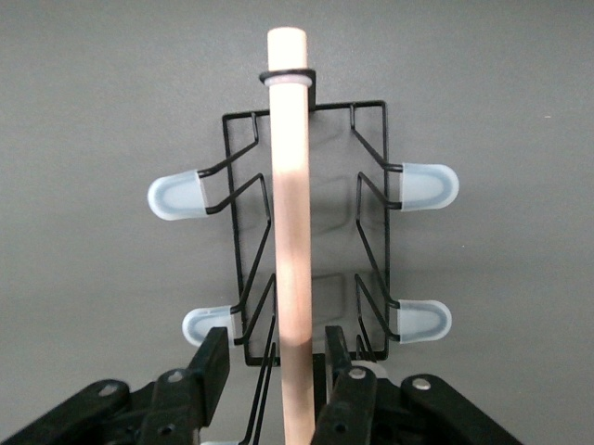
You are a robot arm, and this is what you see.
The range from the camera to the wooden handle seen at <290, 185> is 5 in.
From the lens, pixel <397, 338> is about 7 in away.
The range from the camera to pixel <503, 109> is 11 in.
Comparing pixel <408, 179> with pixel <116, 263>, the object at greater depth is pixel <116, 263>.
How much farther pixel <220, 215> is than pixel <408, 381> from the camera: 8 in.
